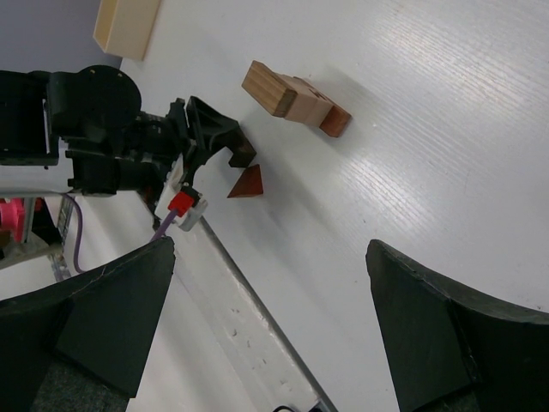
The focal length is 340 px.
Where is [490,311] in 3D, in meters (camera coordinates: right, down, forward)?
(0.044, 0.023, 0.071)

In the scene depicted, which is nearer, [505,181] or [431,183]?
[505,181]

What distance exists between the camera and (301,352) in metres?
0.429

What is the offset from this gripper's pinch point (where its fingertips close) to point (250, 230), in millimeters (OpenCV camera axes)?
(-39, 19, 334)

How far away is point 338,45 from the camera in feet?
1.224

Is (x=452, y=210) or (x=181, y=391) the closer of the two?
(x=452, y=210)

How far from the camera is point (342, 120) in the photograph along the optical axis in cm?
36.1

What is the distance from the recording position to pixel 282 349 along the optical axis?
0.446 m

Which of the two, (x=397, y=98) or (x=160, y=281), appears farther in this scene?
(x=397, y=98)

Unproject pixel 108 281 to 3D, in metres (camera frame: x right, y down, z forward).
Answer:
(-0.049, 0.022, 0.095)

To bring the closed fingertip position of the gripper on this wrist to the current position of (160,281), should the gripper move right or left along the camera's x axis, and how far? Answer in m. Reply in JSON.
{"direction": "left", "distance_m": 0.043}

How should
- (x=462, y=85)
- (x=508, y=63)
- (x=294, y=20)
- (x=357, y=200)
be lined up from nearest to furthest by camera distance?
(x=508, y=63), (x=462, y=85), (x=357, y=200), (x=294, y=20)

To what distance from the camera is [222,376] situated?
55.4 centimetres

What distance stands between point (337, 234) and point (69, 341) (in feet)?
1.073

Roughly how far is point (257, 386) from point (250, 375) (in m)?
0.018

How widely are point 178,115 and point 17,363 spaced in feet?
1.192

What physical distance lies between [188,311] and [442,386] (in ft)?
1.951

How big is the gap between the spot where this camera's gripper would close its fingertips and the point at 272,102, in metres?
0.210

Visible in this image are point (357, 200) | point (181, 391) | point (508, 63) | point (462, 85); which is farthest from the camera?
point (181, 391)

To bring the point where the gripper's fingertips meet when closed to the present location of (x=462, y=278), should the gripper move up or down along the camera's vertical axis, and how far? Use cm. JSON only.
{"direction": "down", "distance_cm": 4.8}

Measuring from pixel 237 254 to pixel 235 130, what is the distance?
0.182m

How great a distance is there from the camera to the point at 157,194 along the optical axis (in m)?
0.639

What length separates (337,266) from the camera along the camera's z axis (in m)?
0.387

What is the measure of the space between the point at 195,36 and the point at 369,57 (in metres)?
0.334

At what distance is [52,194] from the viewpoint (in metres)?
0.544

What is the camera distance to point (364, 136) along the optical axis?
0.357m

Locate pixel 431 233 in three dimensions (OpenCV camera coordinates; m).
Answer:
(0.141, 0.028, 0.316)
